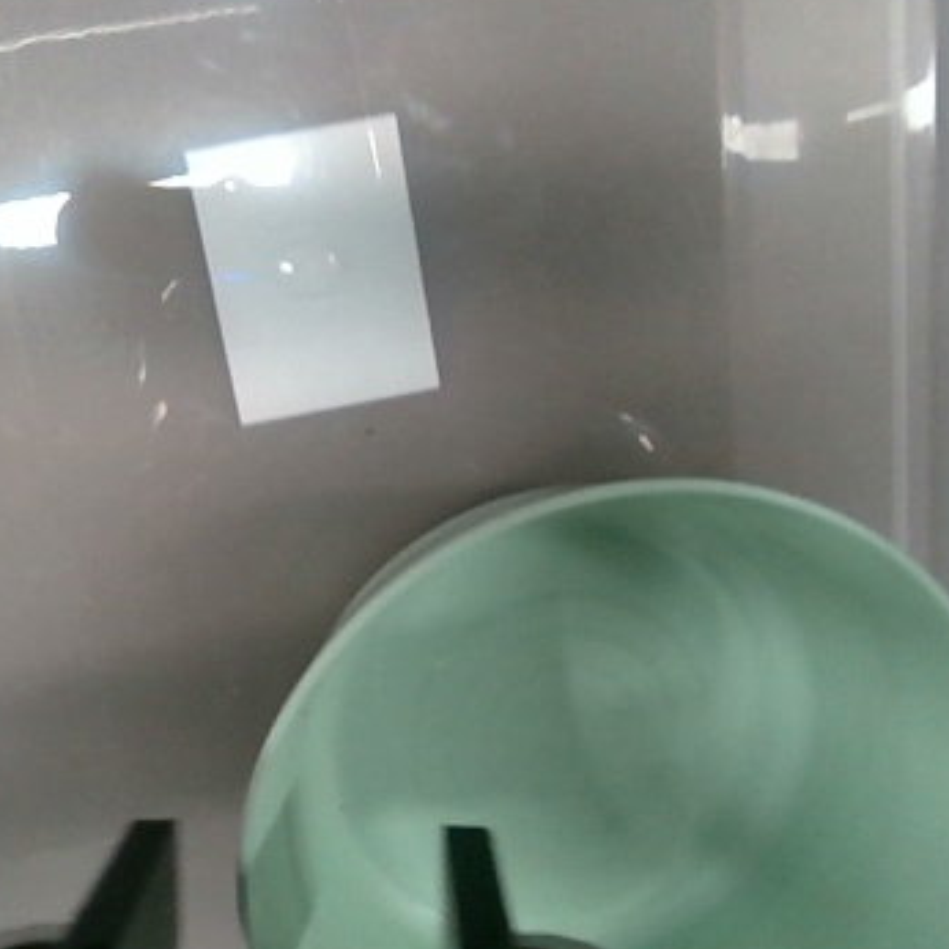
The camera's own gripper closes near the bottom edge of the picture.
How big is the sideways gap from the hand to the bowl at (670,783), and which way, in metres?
0.069 metres to the right.
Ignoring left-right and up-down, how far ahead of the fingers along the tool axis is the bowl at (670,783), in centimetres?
About 4.5 centimetres.
